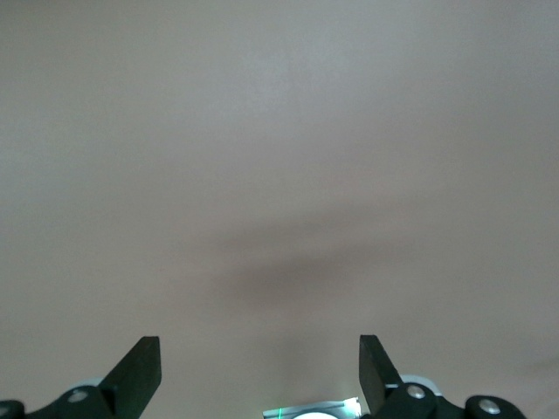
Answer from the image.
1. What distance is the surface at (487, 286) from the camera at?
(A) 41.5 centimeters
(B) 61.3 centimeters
B
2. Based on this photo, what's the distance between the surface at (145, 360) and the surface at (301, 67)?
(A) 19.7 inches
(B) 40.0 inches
A
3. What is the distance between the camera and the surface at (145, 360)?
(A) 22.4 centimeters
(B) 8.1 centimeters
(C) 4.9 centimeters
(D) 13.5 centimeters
D
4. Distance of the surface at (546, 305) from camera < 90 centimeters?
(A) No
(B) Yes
B
